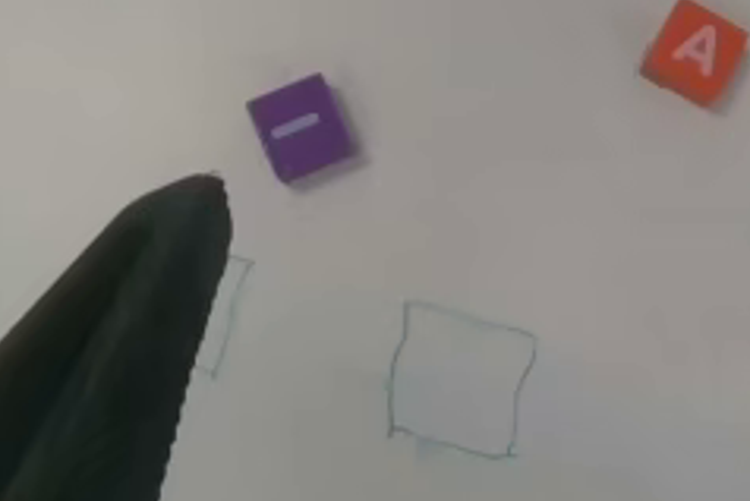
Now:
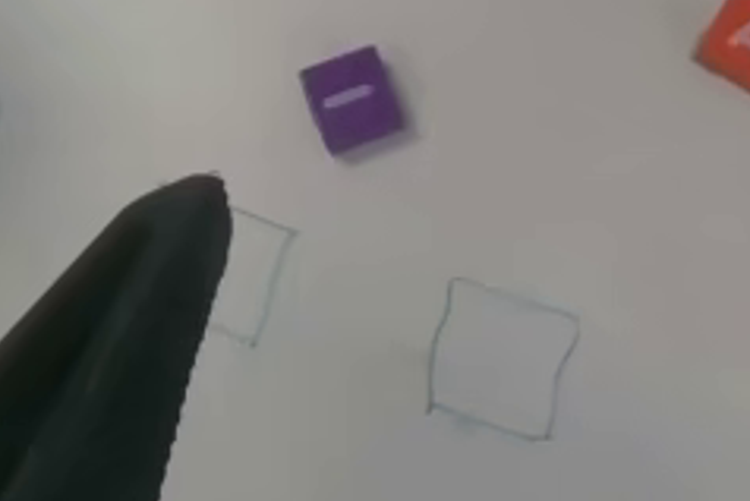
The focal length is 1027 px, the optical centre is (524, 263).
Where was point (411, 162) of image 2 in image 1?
[362, 187]
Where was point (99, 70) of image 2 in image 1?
[47, 110]
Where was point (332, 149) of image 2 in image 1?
[283, 178]
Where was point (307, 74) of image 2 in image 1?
[254, 104]
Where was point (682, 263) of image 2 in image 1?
[637, 276]
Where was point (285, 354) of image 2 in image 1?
[244, 385]
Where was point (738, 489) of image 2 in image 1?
[702, 499]
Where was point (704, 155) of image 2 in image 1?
[654, 168]
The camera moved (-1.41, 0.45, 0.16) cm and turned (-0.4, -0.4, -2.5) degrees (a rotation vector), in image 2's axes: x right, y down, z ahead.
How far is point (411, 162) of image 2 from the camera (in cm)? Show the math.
In image 1: (362, 187)
Lens distortion: small
Without the rotation = (362, 187) rotated by (0.4, 0.4, 2.5) degrees = (373, 173)
Disparity in x = 373 - 411 = -38 px
Pixels from centre = 373 - 524 = -151 px
Depth = (focal length · move right - pixels from centre · move ahead) / disparity = (1027 · (-1.41) - (-151) · 0.16) / (-38) = (-1448.07 - (-24.16)) / (-38) = -1423.91 / (-38) = 37.5 cm
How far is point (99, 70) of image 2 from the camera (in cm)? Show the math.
In image 1: (47, 110)
Lens distortion: small
Without the rotation = (47, 110) rotated by (0.4, 0.4, 2.5) degrees = (62, 83)
Disparity in x = 62 - 99 = -37 px
Pixels from centre = 62 - 524 = -462 px
Depth = (focal length · move right - pixels from centre · move ahead) / disparity = (1027 · (-1.41) - (-462) · 0.16) / (-37) = (-1448.07 - (-73.92)) / (-37) = -1374.15 / (-37) = 37.1 cm
